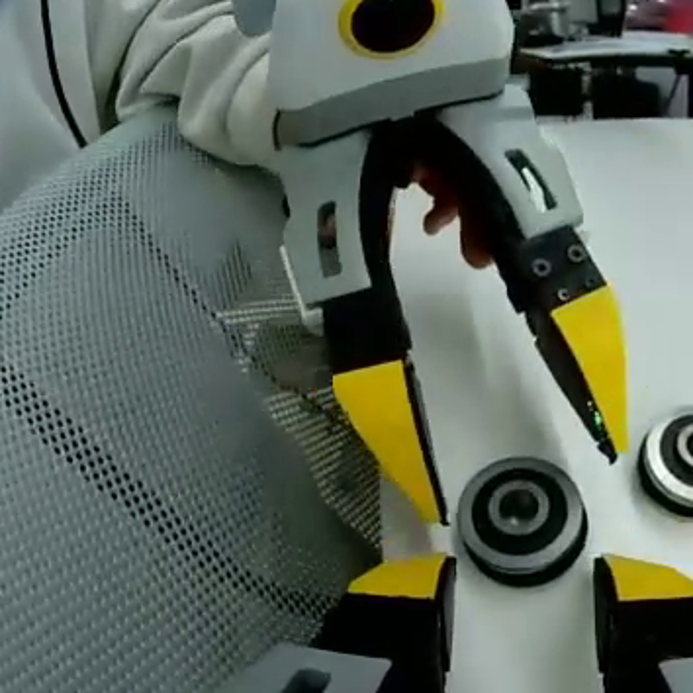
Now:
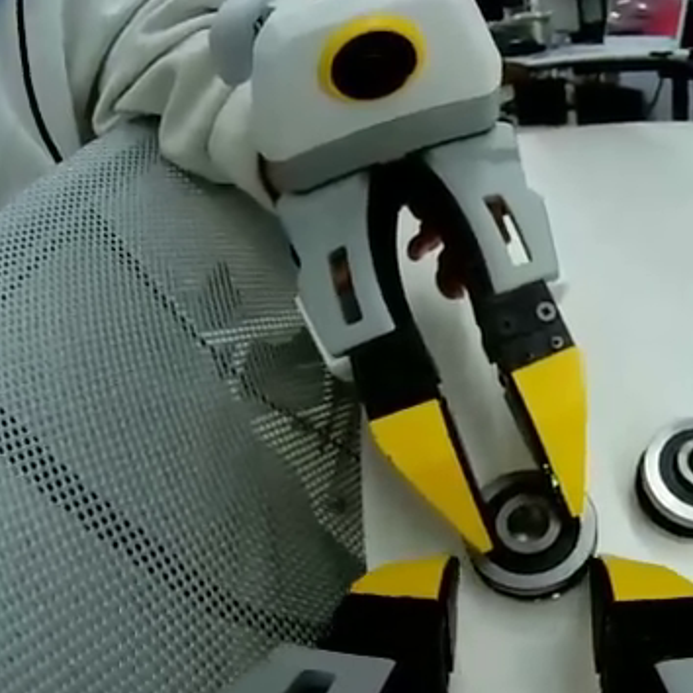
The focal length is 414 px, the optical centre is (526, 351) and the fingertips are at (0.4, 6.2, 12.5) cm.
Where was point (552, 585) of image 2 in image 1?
[545, 565]
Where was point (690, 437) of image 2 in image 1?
[689, 422]
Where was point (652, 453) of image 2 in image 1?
[655, 434]
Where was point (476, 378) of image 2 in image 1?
[481, 365]
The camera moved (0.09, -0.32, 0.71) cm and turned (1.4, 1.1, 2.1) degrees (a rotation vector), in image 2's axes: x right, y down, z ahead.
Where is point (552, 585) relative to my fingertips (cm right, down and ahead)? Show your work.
Match in image 1: (545, 565)
Lens distortion: too large to triangulate
Depth ≈ 10.7 cm
Right of the camera ≈ 0.8 cm
Down from the camera ≈ 6.8 cm
Offset = (right, down, depth) - fingertips = (0.8, 6.8, 10.7) - (0.4, 6.2, 12.5) = (0.4, 0.6, -1.8) cm
If I closed now, would that point be between the fingertips? yes
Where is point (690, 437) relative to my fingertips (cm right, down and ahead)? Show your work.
Match in image 1: (689, 422)
Lens distortion: too large to triangulate
Depth ≈ 13.5 cm
Right of the camera ≈ 5.7 cm
Down from the camera ≈ 3.0 cm
Offset = (right, down, depth) - fingertips = (5.7, 3.0, 13.5) - (0.4, 6.2, 12.5) = (5.3, -3.2, 1.0) cm
If I closed now, would that point be between the fingertips? no
